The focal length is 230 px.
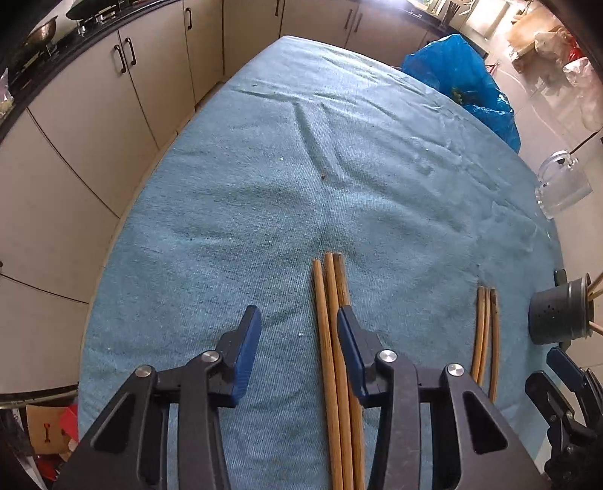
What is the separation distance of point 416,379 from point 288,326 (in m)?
0.09

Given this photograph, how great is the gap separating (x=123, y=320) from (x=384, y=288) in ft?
0.59

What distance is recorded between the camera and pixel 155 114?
748 mm

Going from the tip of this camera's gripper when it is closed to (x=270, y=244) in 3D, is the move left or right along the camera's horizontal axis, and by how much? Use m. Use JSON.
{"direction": "left", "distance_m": 0.019}

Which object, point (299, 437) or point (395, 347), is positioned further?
point (395, 347)

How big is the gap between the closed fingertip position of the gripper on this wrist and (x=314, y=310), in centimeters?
1.5

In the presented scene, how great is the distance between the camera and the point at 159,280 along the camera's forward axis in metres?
0.13

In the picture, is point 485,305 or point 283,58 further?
point 283,58

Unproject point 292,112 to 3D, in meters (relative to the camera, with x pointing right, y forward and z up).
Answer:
(-0.007, 0.197, 0.136)

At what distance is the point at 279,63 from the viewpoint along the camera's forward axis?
231 mm

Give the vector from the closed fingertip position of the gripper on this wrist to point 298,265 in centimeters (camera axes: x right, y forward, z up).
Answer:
(0.0, 1.9, 2.7)

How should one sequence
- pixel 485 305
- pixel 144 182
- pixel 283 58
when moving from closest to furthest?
1. pixel 485 305
2. pixel 283 58
3. pixel 144 182

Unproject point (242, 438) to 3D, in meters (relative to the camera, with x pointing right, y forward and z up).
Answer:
(-0.036, 0.106, -0.116)

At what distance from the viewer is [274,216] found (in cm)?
15.8

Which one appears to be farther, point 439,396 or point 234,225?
point 234,225

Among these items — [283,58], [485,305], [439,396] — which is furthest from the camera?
[283,58]

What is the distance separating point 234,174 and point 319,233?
77 mm

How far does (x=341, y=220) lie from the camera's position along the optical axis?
0.544ft

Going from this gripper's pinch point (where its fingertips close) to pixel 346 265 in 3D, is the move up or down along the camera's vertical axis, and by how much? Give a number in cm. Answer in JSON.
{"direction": "up", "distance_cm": 2.6}

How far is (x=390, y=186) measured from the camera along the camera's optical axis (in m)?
0.19

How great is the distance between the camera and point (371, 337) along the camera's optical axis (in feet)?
0.30

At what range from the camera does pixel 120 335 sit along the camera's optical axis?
11.1 cm

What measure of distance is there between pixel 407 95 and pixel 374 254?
0.28 meters

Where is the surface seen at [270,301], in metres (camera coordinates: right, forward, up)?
(-0.018, 0.139, -0.030)

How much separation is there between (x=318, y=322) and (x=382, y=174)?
5.47 inches

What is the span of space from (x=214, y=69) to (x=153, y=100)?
1.928 ft

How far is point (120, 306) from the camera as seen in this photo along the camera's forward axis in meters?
0.12
